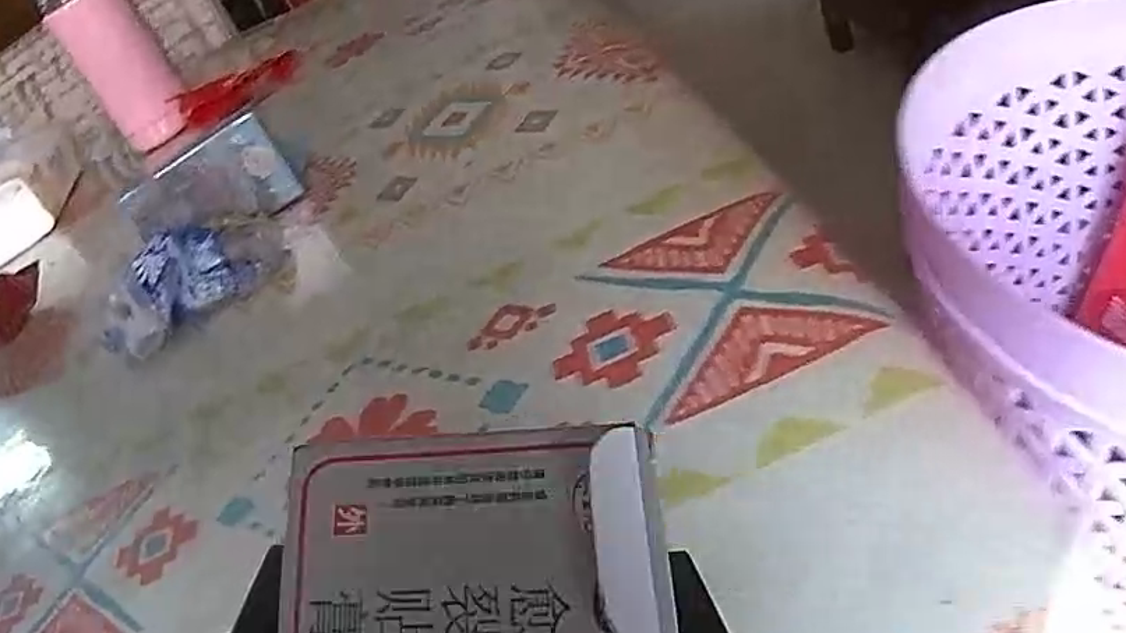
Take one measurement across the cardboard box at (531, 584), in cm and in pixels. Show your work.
Real size ≈ 4.6 cm
Opposite edges: (282, 598), (669, 577)
Size in pixels = √((669 − 282)² + (598 − 577)²) = 388 px
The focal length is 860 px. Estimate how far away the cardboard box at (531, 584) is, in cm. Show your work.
Depth = focal length × real size / size in pixels = 860 × 4.6 / 388 = 10.2 cm
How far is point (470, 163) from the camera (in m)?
0.383
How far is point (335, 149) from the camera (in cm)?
46.6
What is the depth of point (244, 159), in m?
0.416
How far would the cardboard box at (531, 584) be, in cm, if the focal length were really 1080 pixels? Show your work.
Depth = focal length × real size / size in pixels = 1080 × 4.6 / 388 = 12.8 cm
